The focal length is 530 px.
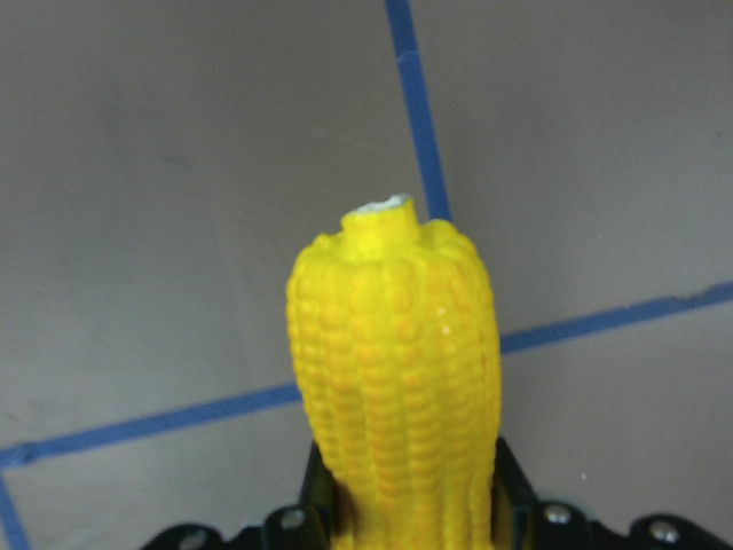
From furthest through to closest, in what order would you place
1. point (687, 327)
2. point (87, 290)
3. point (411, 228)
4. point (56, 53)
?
point (687, 327) → point (87, 290) → point (56, 53) → point (411, 228)

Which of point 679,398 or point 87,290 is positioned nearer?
point 87,290

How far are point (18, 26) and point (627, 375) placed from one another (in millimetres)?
311

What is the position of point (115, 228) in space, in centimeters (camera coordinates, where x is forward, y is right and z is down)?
(23.1, -11.0, -2.1)

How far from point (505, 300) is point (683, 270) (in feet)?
0.287

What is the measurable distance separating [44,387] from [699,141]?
321 mm

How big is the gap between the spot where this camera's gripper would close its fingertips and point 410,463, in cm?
4.0

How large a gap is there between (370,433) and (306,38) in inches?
6.60

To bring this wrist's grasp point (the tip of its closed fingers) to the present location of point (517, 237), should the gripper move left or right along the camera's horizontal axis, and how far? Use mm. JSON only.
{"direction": "right", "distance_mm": 57}

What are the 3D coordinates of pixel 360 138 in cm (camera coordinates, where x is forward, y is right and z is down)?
(23.0, -0.3, -6.0)

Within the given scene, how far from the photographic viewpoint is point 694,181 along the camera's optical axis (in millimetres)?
245

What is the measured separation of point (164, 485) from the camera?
25.9cm

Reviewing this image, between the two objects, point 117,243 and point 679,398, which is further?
point 679,398

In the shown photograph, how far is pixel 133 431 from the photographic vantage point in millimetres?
252

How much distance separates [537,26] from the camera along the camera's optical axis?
0.225 m

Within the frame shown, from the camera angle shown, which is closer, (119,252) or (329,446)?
(329,446)

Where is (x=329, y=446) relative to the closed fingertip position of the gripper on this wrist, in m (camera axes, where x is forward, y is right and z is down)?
(-0.029, -0.022, -0.016)

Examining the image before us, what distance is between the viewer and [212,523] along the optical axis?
0.265 meters

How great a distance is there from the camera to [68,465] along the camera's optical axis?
9.97 inches

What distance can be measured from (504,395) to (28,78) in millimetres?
253

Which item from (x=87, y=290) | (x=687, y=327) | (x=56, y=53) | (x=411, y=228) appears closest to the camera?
(x=411, y=228)

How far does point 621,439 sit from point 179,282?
9.12 inches

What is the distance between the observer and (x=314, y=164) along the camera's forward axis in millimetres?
231

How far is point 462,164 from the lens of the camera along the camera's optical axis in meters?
0.236

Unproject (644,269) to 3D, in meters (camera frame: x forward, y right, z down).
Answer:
(0.253, 0.132, -0.003)

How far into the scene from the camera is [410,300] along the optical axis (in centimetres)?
11.4

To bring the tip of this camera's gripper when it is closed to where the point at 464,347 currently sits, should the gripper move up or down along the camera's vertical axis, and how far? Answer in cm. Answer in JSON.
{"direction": "up", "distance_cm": 4.2}
